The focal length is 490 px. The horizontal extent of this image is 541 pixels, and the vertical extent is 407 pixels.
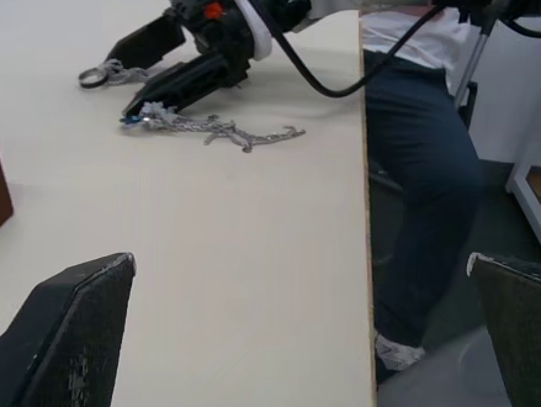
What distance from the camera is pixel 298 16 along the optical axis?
34.5 centimetres

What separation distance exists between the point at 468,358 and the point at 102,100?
0.315 meters

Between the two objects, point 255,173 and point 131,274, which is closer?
point 131,274

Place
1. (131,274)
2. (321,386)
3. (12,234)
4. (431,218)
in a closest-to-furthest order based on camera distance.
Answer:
(131,274)
(321,386)
(12,234)
(431,218)

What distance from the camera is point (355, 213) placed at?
0.853 ft

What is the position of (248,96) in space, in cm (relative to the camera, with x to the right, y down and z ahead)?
(-1.7, -8.1, 37.0)

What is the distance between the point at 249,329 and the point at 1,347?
5.38 inches

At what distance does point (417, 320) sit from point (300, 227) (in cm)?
83.6

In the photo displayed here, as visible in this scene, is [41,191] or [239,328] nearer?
[239,328]

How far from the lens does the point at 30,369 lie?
0.194 ft

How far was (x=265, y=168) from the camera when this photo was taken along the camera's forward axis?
0.954 feet

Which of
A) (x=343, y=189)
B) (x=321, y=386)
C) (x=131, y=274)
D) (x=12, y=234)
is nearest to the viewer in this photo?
(x=131, y=274)

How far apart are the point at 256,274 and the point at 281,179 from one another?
79mm

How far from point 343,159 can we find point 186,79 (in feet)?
0.387

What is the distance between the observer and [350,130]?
0.337 meters

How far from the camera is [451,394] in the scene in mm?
323

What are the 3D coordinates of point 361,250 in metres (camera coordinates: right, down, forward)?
(0.044, 0.023, 0.237)

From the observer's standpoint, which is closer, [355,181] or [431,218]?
[355,181]

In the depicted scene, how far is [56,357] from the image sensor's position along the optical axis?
0.209ft

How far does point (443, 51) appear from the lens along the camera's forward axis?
1051 millimetres

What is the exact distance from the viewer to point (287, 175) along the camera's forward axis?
286mm

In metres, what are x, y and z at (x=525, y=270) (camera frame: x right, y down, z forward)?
(0.045, 0.012, 0.086)
